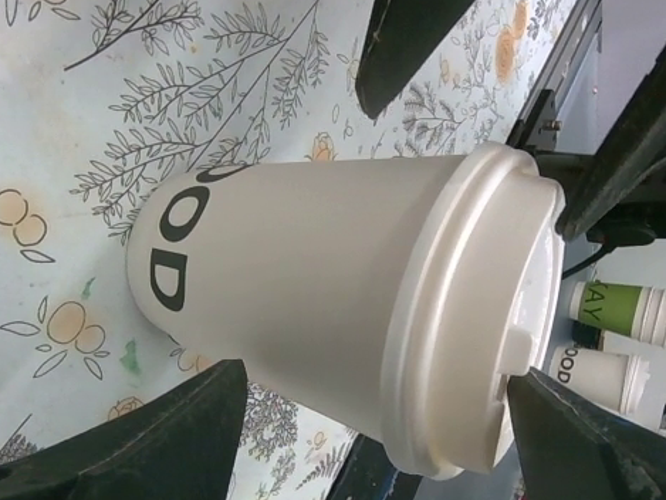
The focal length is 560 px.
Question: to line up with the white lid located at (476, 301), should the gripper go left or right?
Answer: right

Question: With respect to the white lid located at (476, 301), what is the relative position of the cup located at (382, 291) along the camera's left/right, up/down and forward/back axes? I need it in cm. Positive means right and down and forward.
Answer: (-1.9, -0.2, +0.7)

